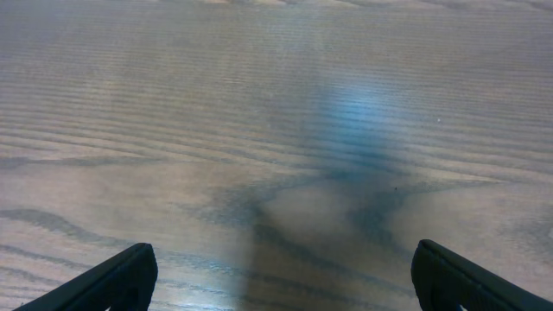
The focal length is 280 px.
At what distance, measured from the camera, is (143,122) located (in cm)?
23.6

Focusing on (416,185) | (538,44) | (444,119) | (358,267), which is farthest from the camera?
(538,44)

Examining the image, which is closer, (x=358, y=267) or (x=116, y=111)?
(x=358, y=267)

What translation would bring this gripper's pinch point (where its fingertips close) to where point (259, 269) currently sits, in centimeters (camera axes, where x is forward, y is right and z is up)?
(9.0, -1.2, -4.2)

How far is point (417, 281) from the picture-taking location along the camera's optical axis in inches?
3.34

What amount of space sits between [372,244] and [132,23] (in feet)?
0.999

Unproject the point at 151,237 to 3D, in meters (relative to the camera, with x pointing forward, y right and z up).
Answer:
(0.197, -0.090, -0.057)

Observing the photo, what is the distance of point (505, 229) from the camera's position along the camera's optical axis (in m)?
0.188

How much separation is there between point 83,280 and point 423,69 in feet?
0.889

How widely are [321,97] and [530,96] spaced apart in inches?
6.75

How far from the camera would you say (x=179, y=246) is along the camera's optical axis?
19.3 centimetres

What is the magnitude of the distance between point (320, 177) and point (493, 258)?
0.124 metres

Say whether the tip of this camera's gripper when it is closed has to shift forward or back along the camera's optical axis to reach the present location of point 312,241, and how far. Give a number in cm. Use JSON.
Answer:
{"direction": "forward", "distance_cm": 9.5}

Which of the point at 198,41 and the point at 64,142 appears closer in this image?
the point at 64,142

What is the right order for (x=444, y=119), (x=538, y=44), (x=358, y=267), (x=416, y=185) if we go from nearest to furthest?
(x=358, y=267)
(x=416, y=185)
(x=444, y=119)
(x=538, y=44)

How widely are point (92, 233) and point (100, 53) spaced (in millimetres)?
175

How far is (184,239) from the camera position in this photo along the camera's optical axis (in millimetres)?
195

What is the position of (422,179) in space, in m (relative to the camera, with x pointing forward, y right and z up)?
(0.205, 0.106, -0.017)

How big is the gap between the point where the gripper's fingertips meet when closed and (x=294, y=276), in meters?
0.099

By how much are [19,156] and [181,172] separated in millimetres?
139

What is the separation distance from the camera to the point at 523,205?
19.4 cm

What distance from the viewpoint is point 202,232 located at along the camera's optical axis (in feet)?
0.645

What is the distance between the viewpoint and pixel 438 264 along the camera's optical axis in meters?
0.074

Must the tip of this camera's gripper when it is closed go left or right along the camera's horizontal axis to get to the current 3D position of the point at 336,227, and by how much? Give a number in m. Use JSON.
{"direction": "right", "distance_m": 0.041}

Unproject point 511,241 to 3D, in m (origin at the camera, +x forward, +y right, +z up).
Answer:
(0.185, 0.155, -0.057)

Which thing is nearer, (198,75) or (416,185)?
(416,185)

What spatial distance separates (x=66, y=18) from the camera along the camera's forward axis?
11.53 inches
